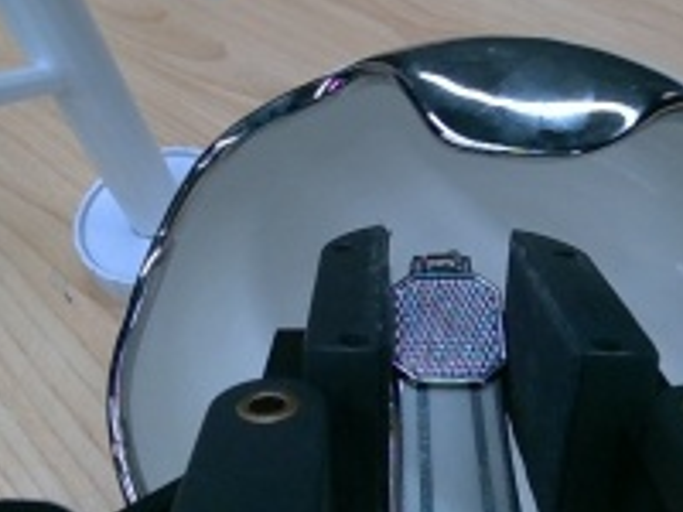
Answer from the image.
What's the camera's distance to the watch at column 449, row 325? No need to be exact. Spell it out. Eleven centimetres.
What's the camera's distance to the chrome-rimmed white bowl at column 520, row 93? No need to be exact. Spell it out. Twelve centimetres.
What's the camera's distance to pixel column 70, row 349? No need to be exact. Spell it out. Twenty-five centimetres.
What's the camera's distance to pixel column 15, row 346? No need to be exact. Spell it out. Twenty-five centimetres.
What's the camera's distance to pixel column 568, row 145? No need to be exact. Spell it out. Eleven centimetres.
